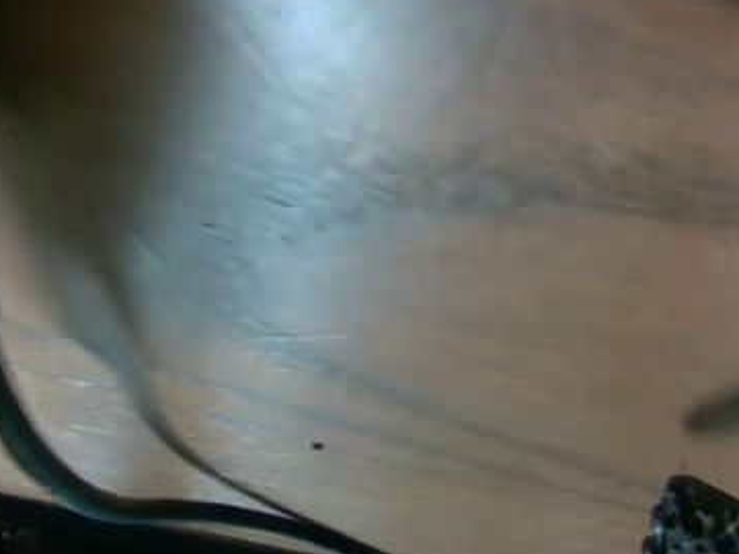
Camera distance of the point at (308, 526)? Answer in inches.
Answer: about 6.8 in
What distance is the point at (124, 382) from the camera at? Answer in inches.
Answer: about 4.1 in
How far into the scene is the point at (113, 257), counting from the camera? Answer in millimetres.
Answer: about 75 mm
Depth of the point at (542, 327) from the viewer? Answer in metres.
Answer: about 0.080 m
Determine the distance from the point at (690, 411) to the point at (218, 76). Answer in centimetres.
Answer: about 7.8 cm
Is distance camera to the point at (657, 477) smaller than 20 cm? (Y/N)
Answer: Y
